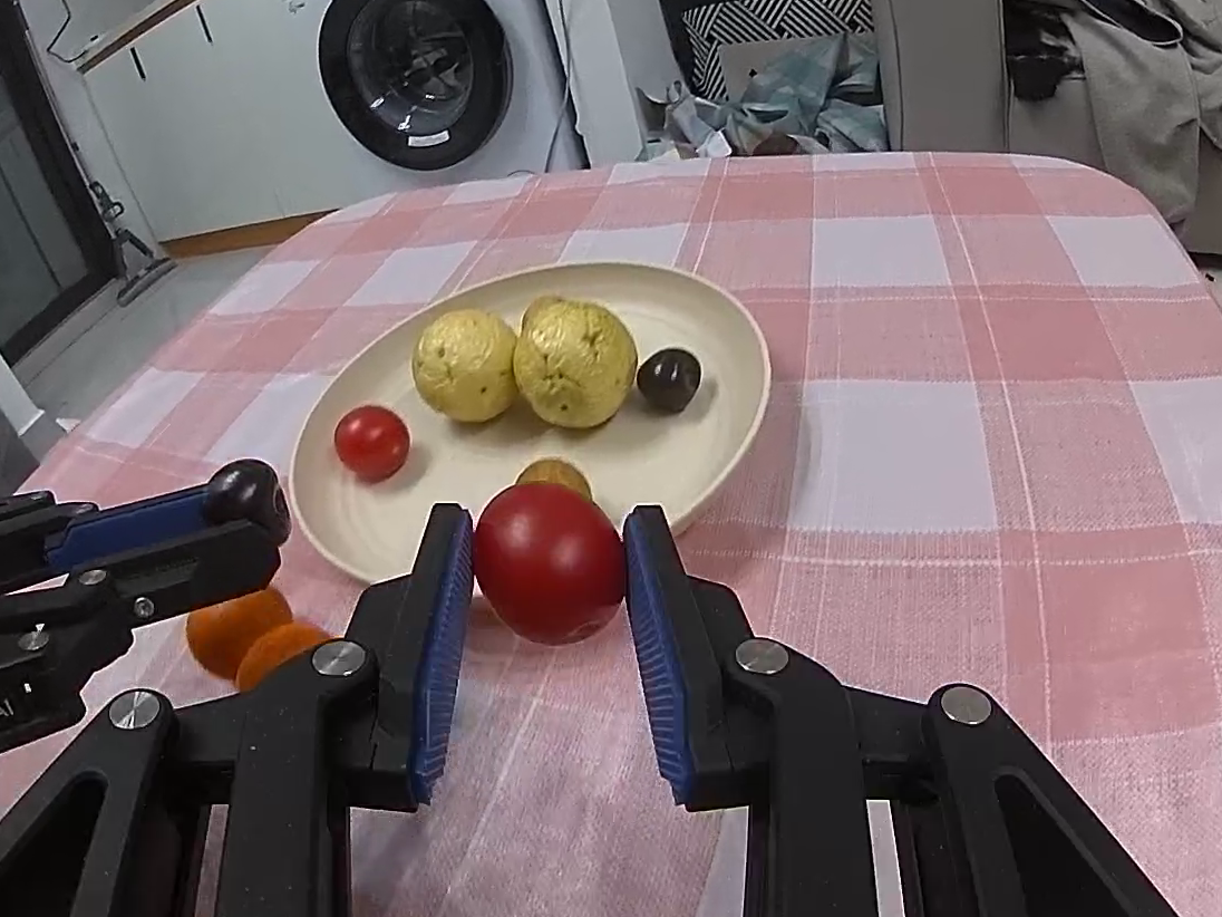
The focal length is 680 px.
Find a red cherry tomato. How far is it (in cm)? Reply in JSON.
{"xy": [546, 549], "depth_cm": 11.1}
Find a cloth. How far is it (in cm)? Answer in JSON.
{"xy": [1024, 474], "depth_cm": 19.1}
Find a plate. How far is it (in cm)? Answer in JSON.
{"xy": [639, 459], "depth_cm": 25.1}
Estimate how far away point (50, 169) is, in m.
1.859
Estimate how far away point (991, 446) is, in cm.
20.5
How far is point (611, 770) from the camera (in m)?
0.160
